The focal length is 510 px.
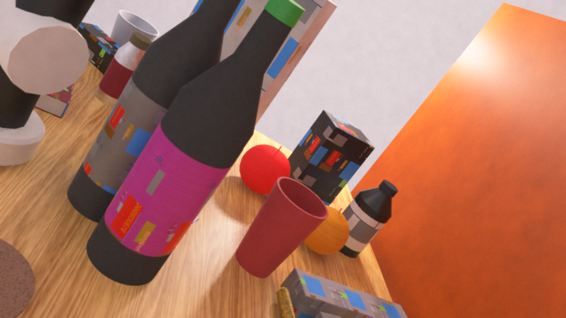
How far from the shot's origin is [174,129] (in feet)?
1.419

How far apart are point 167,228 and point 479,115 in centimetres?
64.2

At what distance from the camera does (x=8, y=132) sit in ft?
1.677

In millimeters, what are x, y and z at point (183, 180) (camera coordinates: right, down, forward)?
(-86, 18, 441)

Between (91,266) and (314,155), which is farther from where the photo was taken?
(314,155)

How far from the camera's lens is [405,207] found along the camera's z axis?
3.126 ft

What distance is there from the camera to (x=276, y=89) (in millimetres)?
893

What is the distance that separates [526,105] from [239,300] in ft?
1.802

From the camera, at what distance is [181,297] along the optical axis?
1.700 feet

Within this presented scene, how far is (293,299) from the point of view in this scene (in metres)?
0.611

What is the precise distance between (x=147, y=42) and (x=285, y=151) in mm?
426

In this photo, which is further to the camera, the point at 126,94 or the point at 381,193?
the point at 381,193

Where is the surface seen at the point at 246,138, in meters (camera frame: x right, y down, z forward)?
(-0.032, -0.018, 0.445)

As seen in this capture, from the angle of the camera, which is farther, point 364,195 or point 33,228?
point 364,195

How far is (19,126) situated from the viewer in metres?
0.527

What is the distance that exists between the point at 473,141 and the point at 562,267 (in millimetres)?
316

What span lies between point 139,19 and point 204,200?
0.602 metres

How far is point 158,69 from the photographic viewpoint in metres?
0.476

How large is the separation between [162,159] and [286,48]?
17.82 inches

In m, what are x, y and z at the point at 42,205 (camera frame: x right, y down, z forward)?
(-0.240, 0.046, 0.507)

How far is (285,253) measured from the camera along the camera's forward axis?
61.6 centimetres
